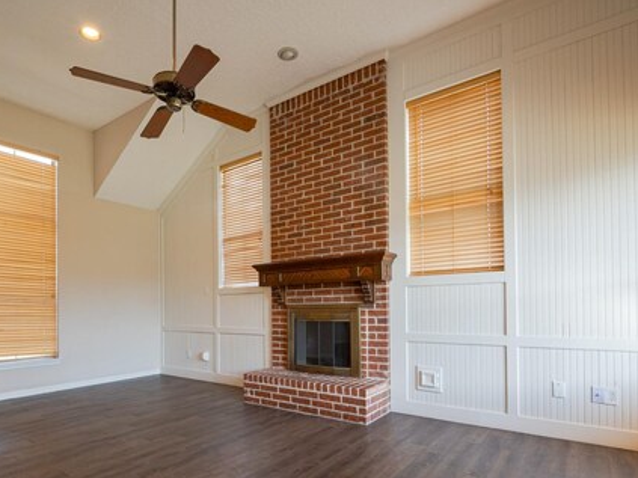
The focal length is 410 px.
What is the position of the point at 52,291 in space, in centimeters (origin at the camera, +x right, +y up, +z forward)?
(-336, -67, 479)

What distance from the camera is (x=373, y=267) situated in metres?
3.80

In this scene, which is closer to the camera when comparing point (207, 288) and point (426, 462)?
point (426, 462)

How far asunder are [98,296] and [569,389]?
5.27 meters

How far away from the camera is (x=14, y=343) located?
14.3 feet

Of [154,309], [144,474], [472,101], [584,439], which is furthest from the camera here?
[154,309]

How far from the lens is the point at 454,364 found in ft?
11.7

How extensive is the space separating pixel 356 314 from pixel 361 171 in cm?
144

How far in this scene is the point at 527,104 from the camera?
3521 mm

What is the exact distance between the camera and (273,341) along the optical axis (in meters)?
4.65

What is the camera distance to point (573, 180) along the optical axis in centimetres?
327

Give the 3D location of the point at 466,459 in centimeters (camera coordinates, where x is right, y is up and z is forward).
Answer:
(97, -147, 271)

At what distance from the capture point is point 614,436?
2.94m

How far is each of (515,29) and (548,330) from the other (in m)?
2.43

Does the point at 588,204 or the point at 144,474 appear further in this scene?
the point at 588,204

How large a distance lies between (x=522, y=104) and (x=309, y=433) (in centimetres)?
314

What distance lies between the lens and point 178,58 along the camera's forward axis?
3934mm

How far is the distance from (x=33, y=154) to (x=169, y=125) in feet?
5.57

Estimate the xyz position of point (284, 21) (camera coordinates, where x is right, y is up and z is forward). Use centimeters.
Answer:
(-32, 184, 364)

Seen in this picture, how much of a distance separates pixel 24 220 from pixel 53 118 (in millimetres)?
1378

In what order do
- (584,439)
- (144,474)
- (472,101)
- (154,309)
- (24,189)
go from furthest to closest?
(154,309)
(24,189)
(472,101)
(584,439)
(144,474)

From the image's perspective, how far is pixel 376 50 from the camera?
165 inches

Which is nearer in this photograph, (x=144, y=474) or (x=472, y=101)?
(x=144, y=474)
